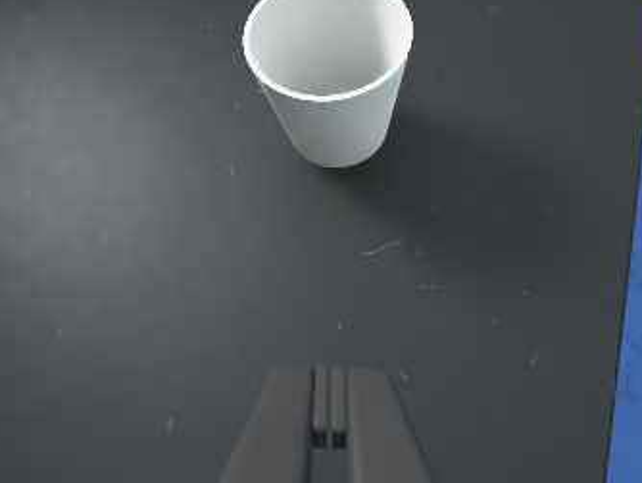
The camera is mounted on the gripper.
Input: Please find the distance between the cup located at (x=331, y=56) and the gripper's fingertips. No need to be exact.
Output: 13 inches
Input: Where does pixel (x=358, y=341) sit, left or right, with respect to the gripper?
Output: right
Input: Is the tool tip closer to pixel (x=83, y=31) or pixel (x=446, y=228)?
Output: pixel (x=446, y=228)
